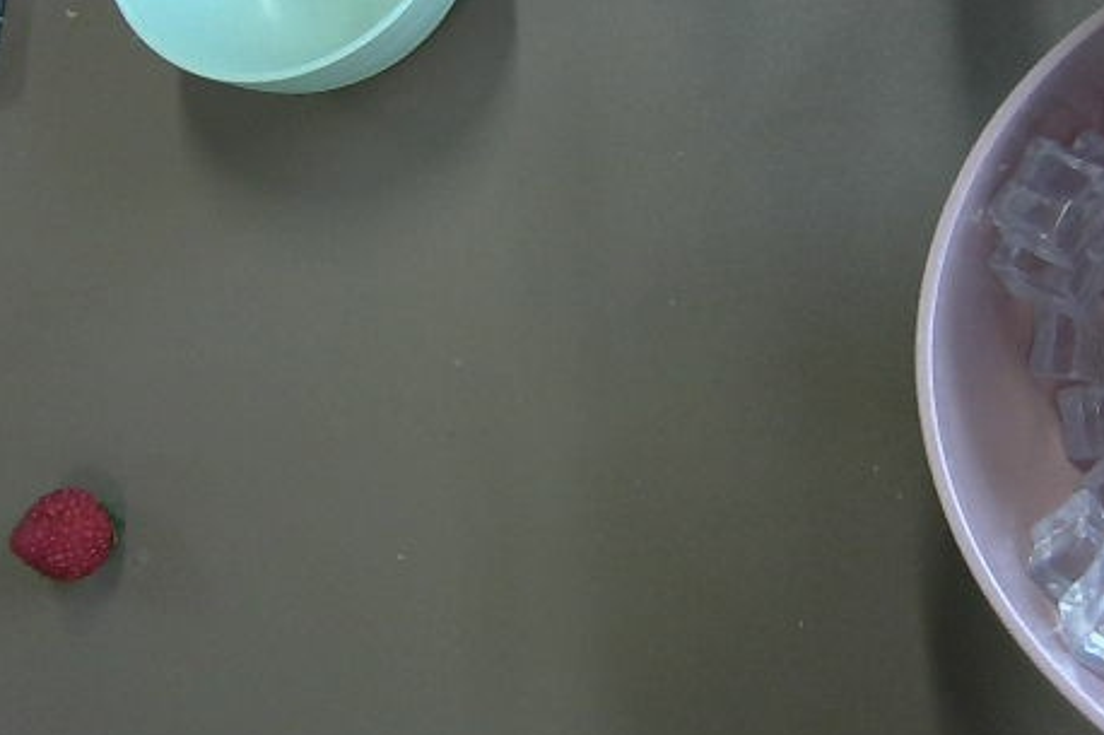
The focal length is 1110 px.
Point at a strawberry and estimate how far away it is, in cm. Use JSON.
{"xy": [66, 533], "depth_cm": 38.0}
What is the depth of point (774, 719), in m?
0.337
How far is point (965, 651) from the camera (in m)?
0.327
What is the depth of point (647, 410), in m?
0.362
